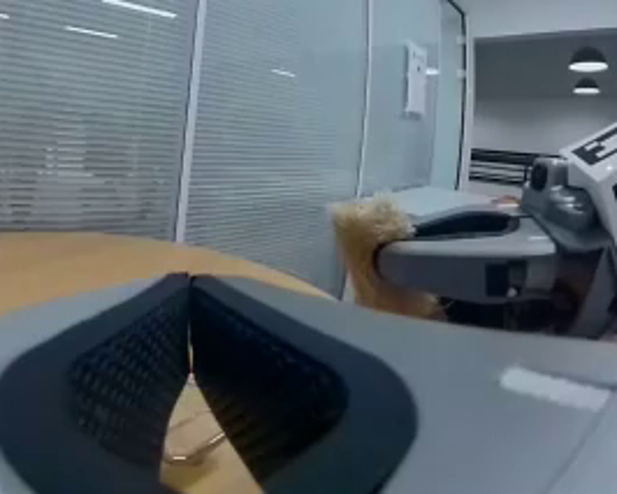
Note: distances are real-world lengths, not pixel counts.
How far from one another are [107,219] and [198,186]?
33.5cm

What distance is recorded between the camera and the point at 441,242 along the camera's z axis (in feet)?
0.743

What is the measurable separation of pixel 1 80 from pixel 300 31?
3.931ft

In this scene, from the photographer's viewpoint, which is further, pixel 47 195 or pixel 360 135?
pixel 360 135

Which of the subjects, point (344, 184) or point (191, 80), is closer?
point (191, 80)

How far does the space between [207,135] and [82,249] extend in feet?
1.912

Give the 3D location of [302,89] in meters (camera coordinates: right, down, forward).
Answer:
(0.002, -0.662, 1.430)

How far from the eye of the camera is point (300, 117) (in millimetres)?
1469

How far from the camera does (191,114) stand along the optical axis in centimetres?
104.5

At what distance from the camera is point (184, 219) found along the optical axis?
1162mm

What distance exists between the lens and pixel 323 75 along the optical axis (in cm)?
151.9

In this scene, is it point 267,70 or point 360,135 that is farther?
point 360,135

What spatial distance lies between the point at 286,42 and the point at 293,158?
499 millimetres

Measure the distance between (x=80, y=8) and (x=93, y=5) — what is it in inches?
1.75

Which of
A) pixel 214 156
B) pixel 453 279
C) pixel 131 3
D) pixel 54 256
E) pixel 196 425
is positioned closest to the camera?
pixel 453 279

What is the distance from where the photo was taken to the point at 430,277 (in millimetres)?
223

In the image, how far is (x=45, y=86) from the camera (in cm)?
67.6

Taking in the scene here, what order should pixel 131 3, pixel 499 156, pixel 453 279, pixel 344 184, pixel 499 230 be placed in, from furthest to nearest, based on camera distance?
1. pixel 499 156
2. pixel 344 184
3. pixel 131 3
4. pixel 499 230
5. pixel 453 279

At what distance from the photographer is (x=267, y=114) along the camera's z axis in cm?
131.3

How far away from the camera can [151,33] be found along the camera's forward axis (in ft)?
2.779

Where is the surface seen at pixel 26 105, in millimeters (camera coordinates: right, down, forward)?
(-722, -320, 659)

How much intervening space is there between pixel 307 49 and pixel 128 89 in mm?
861

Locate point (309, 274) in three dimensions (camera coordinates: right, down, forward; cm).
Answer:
(0.6, 13.7, 185.1)
